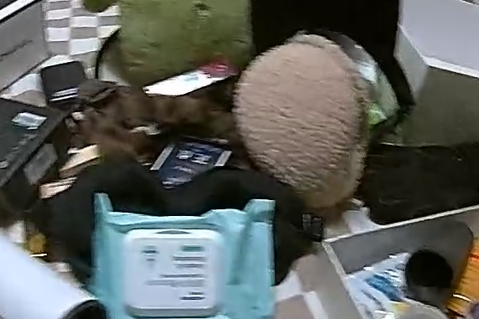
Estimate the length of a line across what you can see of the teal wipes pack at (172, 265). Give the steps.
True span ≈ 13.6 cm
Edges: (93, 264), (272, 267)
Span in pixels = √((272 − 93)² + (267 − 264)²) = 179 px
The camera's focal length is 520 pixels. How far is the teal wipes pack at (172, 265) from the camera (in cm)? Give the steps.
Depth = focal length × true span / span in pixels = 520 × 13.6 / 179 = 39.5 cm
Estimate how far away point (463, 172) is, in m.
0.51
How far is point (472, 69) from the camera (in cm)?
73.4
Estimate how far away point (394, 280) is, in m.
0.41
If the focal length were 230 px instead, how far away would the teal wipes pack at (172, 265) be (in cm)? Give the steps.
Depth = focal length × true span / span in pixels = 230 × 13.6 / 179 = 17.5 cm
